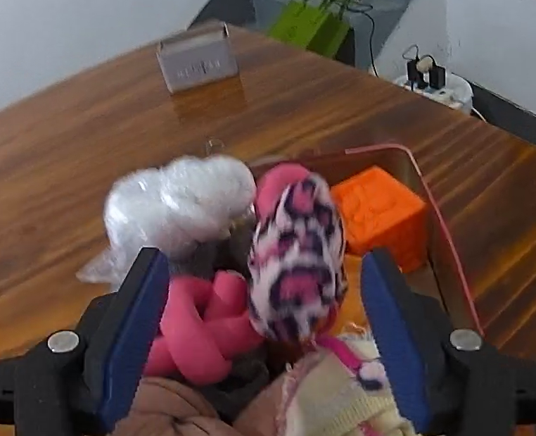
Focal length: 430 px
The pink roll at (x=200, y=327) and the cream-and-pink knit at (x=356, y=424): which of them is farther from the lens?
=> the pink roll
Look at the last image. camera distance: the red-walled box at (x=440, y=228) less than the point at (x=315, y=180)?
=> no
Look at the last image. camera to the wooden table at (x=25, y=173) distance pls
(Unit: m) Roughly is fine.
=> 0.50 m
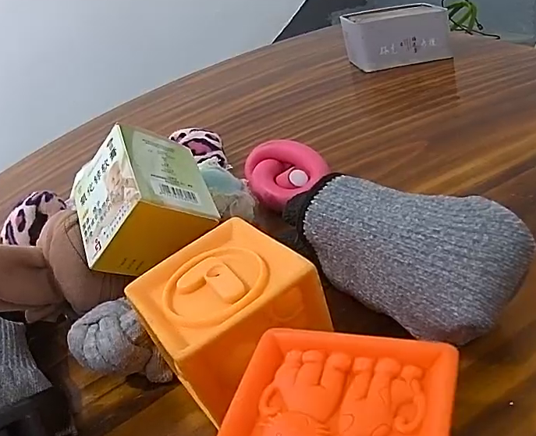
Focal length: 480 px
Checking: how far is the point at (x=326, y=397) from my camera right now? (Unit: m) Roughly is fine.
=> 0.11 m
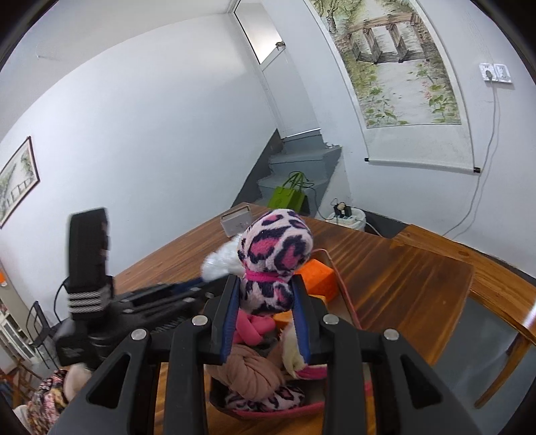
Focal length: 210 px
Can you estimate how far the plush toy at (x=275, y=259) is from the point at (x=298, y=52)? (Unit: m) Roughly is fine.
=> 1.74 m
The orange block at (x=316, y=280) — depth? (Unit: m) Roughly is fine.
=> 0.26 m
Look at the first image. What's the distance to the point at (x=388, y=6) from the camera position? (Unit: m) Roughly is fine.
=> 1.28 m
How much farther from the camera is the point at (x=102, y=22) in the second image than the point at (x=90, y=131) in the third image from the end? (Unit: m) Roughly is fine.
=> 1.09 m
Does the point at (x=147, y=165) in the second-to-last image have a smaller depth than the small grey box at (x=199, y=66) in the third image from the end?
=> yes
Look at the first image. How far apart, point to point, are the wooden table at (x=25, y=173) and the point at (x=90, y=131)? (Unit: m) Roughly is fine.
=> 0.11 m
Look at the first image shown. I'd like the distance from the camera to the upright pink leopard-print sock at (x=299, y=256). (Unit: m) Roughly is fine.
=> 0.15 m
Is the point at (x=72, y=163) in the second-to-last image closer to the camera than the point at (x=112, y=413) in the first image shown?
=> no
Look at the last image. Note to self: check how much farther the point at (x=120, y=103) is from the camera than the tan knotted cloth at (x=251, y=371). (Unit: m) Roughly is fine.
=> 1.21 m
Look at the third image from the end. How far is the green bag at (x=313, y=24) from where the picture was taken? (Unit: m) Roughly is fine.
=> 1.25 m
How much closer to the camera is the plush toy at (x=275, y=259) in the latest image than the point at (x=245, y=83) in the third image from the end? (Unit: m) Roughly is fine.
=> 0.46 m
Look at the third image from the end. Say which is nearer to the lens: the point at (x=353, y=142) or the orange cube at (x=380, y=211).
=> the orange cube at (x=380, y=211)
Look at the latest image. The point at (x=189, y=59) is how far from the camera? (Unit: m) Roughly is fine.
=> 1.49 m
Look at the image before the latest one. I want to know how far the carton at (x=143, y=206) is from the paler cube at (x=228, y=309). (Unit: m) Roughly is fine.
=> 0.06 m
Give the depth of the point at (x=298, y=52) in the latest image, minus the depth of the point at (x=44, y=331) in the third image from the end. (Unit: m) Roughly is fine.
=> 0.85 m
